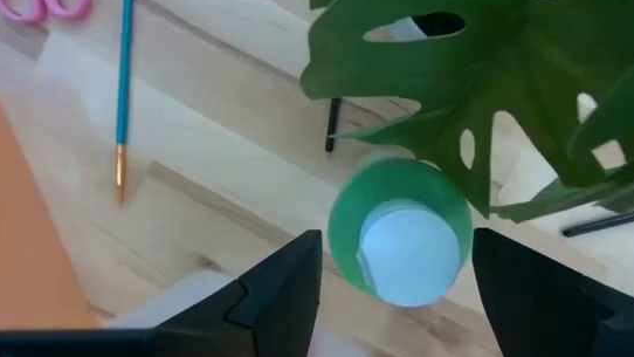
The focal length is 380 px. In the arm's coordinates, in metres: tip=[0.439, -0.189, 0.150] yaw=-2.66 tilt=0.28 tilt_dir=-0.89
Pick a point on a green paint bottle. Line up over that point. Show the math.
Green paint bottle: at (400, 240)
Spot straight below the gripper: (405, 249)
Offset right in the image ~ -0.002 m
Offset up in the image ~ 0.005 m
Image right, in the arm's axes = (cos(yaw), sin(yaw)) = (cos(-2.66), sin(-2.66)) = (-0.886, -0.463)
Image up, in the arm's axes = (-sin(yaw), cos(yaw)) = (0.463, -0.886)
Move = offset right * image right + offset up * image up = -0.002 * (-0.886, -0.463) + 0.005 * (0.463, -0.886) = (0.004, -0.004) m
Target = tip + move = (0.439, -0.189) + (0.004, -0.004) = (0.443, -0.193) m
Length of the move = sqrt(0.004**2 + (-0.004)**2) = 0.006 m
Lined up before moving (within 0.02 m)? 0.006 < 0.02, so yes
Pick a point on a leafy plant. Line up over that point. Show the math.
Leafy plant: at (558, 82)
Spot straight below the gripper: (405, 249)
Offset right in the image ~ 0.034 m
Offset up in the image ~ 0.044 m
Image right, in the arm's axes = (cos(yaw), sin(yaw)) = (cos(-2.66), sin(-2.66)) = (-0.886, -0.463)
Image up, in the arm's axes = (-sin(yaw), cos(yaw)) = (0.463, -0.886)
Move = offset right * image right + offset up * image up = 0.034 * (-0.886, -0.463) + 0.044 * (0.463, -0.886) = (-0.010, -0.055) m
Target = tip + move = (0.439, -0.189) + (-0.010, -0.055) = (0.429, -0.244) m
Length of the move = sqrt((-0.010)**2 + (-0.055)**2) = 0.056 m
Lined up before moving (within 0.02 m)? 0.056 >= 0.02, so no
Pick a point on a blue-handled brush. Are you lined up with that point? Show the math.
Blue-handled brush: at (123, 82)
Spot straight below the gripper: (405, 249)
Offset right in the image ~ -0.186 m
Offset up in the image ~ 0.074 m
Image right, in the arm's axes = (cos(yaw), sin(yaw)) = (cos(-2.66), sin(-2.66)) = (-0.886, -0.463)
Image up, in the arm's axes = (-sin(yaw), cos(yaw)) = (0.463, -0.886)
Move = offset right * image right + offset up * image up = -0.186 * (-0.886, -0.463) + 0.074 * (0.463, -0.886) = (0.199, 0.021) m
Target = tip + move = (0.439, -0.189) + (0.199, 0.021) = (0.638, -0.168) m
Length of the move = sqrt(0.199**2 + 0.021**2) = 0.200 m
Lined up (within 0.02 m)? 0.200 >= 0.02, so no
